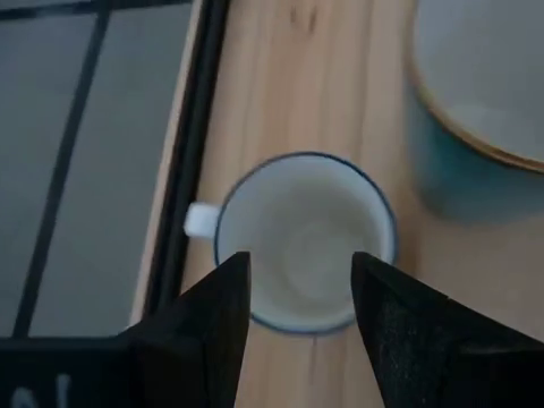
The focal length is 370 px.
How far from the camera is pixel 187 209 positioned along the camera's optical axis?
267 mm

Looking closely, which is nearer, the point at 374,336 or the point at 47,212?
the point at 374,336

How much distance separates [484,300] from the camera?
0.19 metres

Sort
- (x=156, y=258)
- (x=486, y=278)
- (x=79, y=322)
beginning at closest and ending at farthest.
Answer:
(x=486, y=278), (x=156, y=258), (x=79, y=322)

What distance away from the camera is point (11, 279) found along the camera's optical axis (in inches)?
50.54

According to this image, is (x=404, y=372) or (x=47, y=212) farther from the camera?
(x=47, y=212)

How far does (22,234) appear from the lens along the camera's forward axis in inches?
51.84

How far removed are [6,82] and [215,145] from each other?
167.7 cm

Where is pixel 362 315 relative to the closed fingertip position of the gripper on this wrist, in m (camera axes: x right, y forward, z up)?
(0.013, -0.013, -0.009)

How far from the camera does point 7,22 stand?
157.4 cm

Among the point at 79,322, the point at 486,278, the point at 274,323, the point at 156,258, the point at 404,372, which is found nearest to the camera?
the point at 404,372

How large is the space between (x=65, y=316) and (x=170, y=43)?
0.98 meters

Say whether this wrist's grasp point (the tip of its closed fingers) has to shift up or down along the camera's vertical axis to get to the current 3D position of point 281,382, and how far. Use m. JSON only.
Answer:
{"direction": "down", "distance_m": 0.089}

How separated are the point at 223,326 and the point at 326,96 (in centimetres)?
22.2

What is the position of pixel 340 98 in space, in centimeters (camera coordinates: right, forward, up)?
(4.8, 26.0, 7.5)

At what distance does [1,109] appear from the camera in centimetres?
147.3

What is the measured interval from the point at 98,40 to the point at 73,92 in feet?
0.72

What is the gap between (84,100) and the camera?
134.4 cm

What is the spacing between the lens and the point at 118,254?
1140mm

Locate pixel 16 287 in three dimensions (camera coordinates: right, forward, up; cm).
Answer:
(-89.3, 127.2, -29.1)

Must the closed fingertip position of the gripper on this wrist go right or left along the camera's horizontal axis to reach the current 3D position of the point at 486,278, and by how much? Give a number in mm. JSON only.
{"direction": "right", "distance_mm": 104}

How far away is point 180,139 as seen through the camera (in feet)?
0.92

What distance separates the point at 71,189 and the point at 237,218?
51.02 inches

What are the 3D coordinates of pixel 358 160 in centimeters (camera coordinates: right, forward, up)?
(5.7, 24.3, 2.9)

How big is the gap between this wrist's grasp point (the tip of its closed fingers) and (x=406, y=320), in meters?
0.04

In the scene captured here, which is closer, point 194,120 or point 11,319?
point 194,120

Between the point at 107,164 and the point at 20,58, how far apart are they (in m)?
0.72
